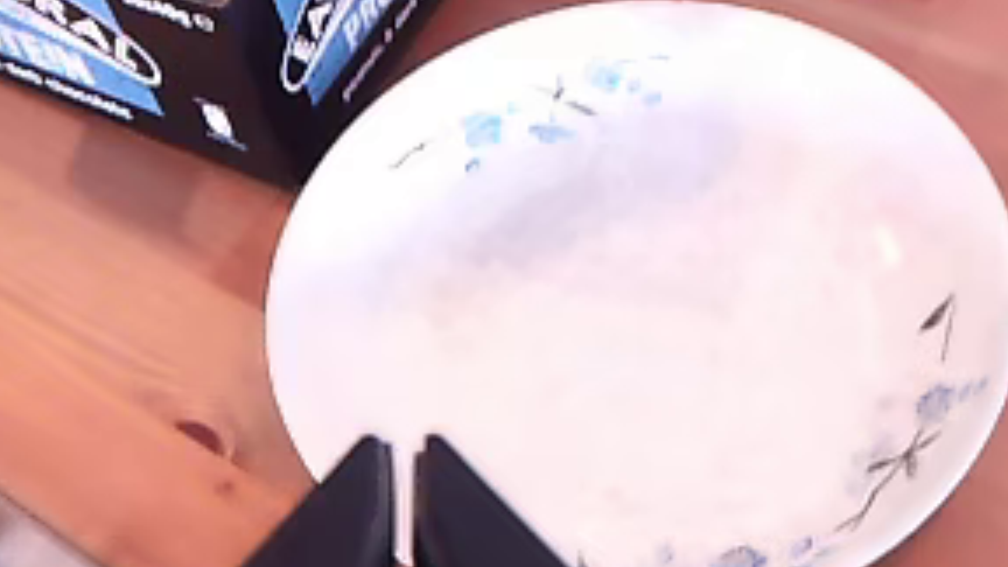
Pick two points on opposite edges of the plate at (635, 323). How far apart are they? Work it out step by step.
Actual span ≈ 19.3 cm
Edges: (342, 144), (983, 451)
Span in pixels = √((983 - 342)² + (451 - 144)²) = 711 px
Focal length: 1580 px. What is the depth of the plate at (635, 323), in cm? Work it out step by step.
Depth = focal length · actual span / span in pixels = 1580 · 19.3 / 711 = 42.9 cm
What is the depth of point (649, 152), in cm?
47.1
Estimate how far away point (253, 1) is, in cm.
44.0
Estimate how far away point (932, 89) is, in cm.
47.5
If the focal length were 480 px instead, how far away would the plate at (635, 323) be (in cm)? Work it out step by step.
Depth = focal length · actual span / span in pixels = 480 · 19.3 / 711 = 13.0 cm
